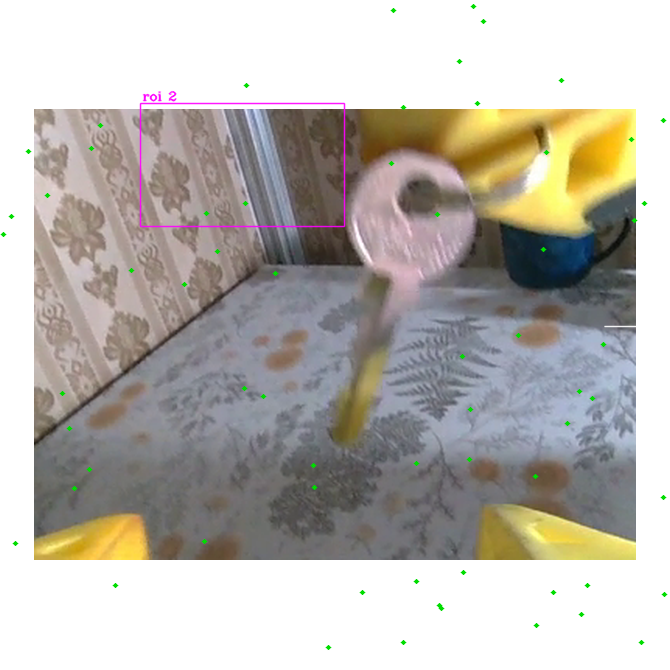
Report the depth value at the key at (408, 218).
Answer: 78 millimetres.
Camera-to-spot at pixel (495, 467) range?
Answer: 418 millimetres.
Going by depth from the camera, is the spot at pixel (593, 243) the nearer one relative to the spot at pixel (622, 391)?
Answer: No.
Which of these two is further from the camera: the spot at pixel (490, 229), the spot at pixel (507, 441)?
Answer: The spot at pixel (490, 229).
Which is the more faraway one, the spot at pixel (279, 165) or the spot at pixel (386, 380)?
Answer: The spot at pixel (279, 165).
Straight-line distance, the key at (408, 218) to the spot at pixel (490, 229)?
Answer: 676 millimetres.
